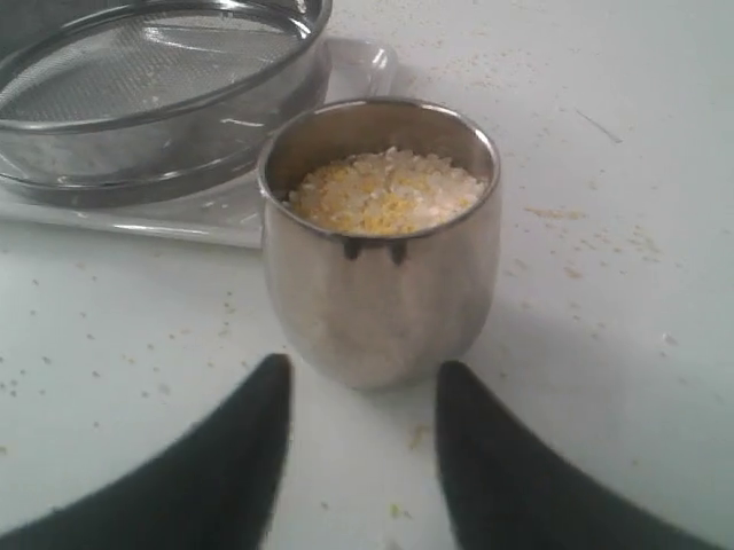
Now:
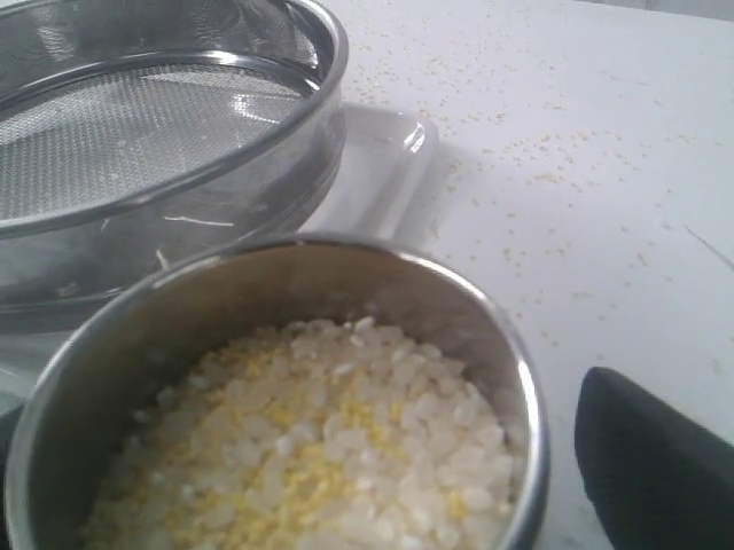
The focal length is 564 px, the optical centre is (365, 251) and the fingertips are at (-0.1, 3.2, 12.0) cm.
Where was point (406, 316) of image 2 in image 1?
[413, 144]
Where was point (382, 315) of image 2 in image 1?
[399, 146]
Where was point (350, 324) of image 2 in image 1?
[382, 153]
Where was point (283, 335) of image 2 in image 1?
[346, 162]
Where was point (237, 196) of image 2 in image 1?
[270, 101]
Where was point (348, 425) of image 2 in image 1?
[402, 186]
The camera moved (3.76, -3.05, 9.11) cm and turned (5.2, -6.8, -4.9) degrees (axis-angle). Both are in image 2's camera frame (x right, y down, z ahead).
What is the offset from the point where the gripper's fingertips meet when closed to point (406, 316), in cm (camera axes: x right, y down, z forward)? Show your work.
In image 1: (413, 144)
Lens distortion: small
With the camera's turn undone = (413, 144) rotated by (-5.2, 6.8, 4.9) degrees = (487, 202)
Parallax in y = 202 - 316 = -114 px
Pixels from centre = 202 - 251 = -49 px
Depth = (focal length * move down - pixels from centre * move ahead) / parallax = (564 * (-3.05) - (-49) * 9.11) / (-114) = (-1720.2 - (-446.39)) / (-114) = -1273.81 / (-114) = 11.2 cm
Right of the camera = (x - centre x) * depth / focal length = (406 - 365) * 11.2 / 564 = 0.8 cm
Down from the camera = (y - centre y) * depth / focal length = (316 - 251) * 11.2 / 564 = 1.3 cm
From the fingertips = (right, down, depth) - fingertips = (0.8, 1.3, 11.2) - (-0.1, 3.2, 12.0) = (0.9, -1.9, -0.8) cm
Would the fingertips close on that exact spot? no
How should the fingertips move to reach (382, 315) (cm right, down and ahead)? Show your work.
In image 1: (399, 146)
Lens distortion: small
With the camera's turn undone = (399, 146) rotated by (-5.2, 6.8, 4.9) degrees = (473, 203)
Parallax in y = 203 - 315 = -112 px
Pixels from centre = 203 - 251 = -48 px
Depth = (focal length * move down - pixels from centre * move ahead) / parallax = (564 * (-3.05) - (-48) * 9.11) / (-112) = (-1720.2 - (-437.28)) / (-112) = -1282.92 / (-112) = 11.5 cm
Right of the camera = (x - centre x) * depth / focal length = (382 - 365) * 11.5 / 564 = 0.3 cm
Down from the camera = (y - centre y) * depth / focal length = (315 - 251) * 11.5 / 564 = 1.3 cm
From the fingertips = (right, down, depth) - fingertips = (0.3, 1.3, 11.5) - (-0.1, 3.2, 12.0) = (0.4, -1.9, -0.5) cm
Would the fingertips close on that exact spot? no
